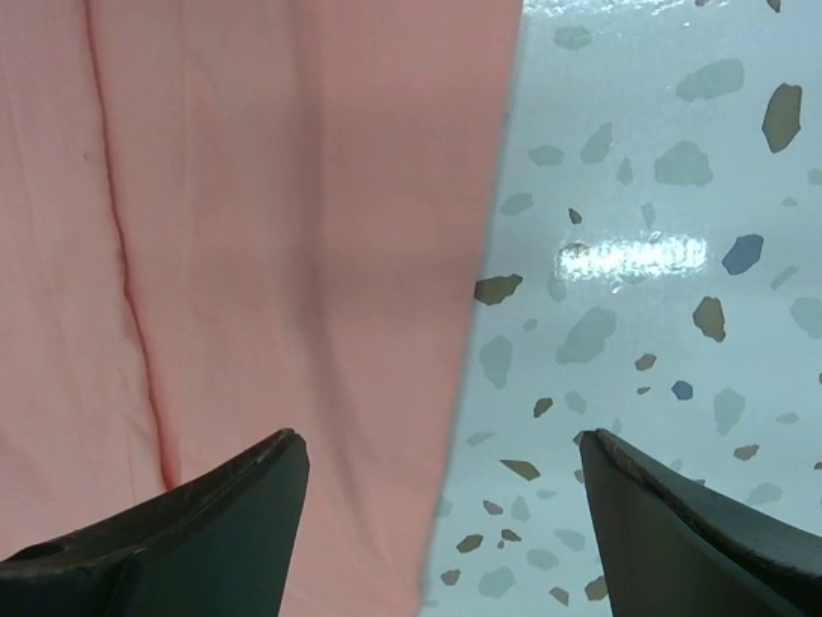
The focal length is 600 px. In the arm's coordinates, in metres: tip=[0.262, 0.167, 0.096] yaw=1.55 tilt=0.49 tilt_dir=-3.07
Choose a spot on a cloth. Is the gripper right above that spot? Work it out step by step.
Cloth: at (221, 203)
Going straight down, the gripper lands at: (455, 333)
Error right in the image ≈ -0.083 m
Error up in the image ≈ 0.049 m
Image right, in the arm's axes = (cos(yaw), sin(yaw)) = (cos(1.55), sin(1.55)) = (0.021, 1.000)
Image up, in the arm's axes = (-sin(yaw), cos(yaw)) = (-1.000, 0.021)
Move = error right × image right + error up × image up = -0.083 × (0.021, 1.000) + 0.049 × (-1.000, 0.021) = (-0.051, -0.082) m
New position = tip + move = (0.262, 0.167) + (-0.051, -0.082) = (0.211, 0.085) m
Length of the move = √((-0.051)² + (-0.082)²) = 0.097 m
Lined up (within 0.02 m)? 0.097 ≥ 0.02, so no
